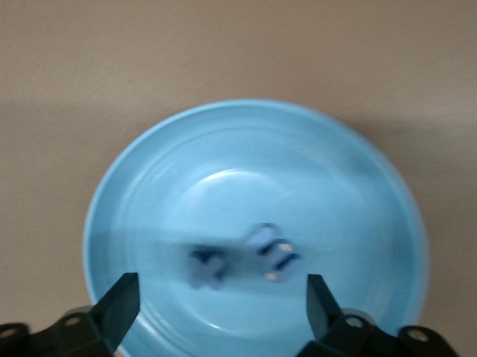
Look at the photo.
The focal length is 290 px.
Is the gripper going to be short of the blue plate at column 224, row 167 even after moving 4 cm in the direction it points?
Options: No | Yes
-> No
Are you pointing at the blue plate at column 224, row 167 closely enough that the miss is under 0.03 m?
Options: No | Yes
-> No
